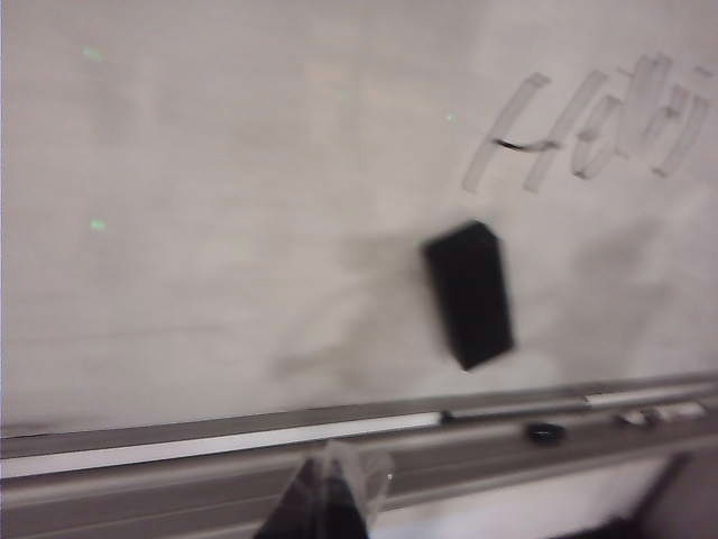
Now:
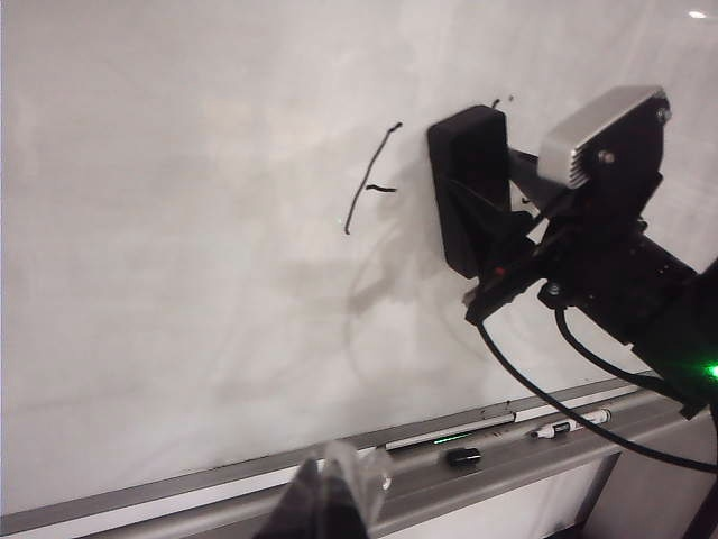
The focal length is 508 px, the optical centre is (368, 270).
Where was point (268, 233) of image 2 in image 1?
[383, 181]
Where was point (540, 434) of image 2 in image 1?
[627, 419]
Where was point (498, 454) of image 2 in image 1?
[579, 434]
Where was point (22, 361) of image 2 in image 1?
[147, 284]
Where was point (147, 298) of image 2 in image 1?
[263, 235]
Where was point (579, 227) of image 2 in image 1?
moved
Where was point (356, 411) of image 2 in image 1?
[441, 372]
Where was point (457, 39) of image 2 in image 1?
out of view
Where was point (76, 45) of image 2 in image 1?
out of view
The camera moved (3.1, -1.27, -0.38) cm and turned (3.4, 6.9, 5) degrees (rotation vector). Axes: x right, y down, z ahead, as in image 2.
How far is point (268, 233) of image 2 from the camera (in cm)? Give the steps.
Same point in image 1: (383, 181)
Lens distortion: small
With the camera's turn undone = (383, 181) rotated by (-3.4, -6.9, -5) degrees = (315, 213)
Parallax in x = 315 − 268 = 47 px
Pixels from centre = 315 − 368 = -53 px
Depth = (focal length × move right − pixels from centre × move ahead) ÷ parallax = (508 × 3.1 − (-53) × (-0.38)) ÷ 47 = (1574.8 − 20.14) ÷ 47 = 1554.66 ÷ 47 = 33.1 cm
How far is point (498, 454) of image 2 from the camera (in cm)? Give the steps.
Same point in image 1: (579, 434)
Lens distortion: small
With the camera's turn undone = (579, 434) rotated by (-3.4, -6.9, -5) degrees = (528, 444)
Parallax in x = 528 − 498 = 30 px
Pixels from centre = 528 − 368 = 160 px
Depth = (focal length × move right − pixels from centre × move ahead) ÷ parallax = (508 × 3.1 − 160 × (-0.38)) ÷ 30 = (1574.8 − (-60.8)) ÷ 30 = 1635.6 ÷ 30 = 54.5 cm
